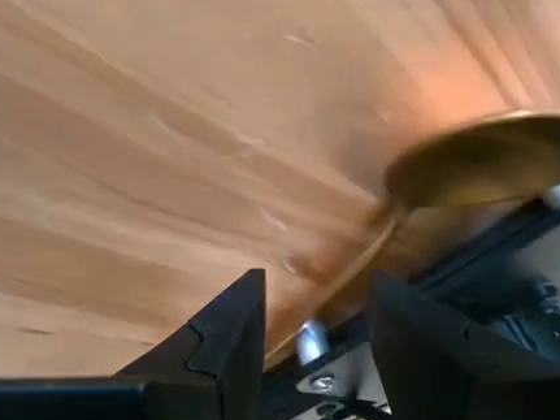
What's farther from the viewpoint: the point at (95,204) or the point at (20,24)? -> point at (95,204)
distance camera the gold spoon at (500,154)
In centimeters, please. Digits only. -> 11.7
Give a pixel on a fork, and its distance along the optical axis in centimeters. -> not found
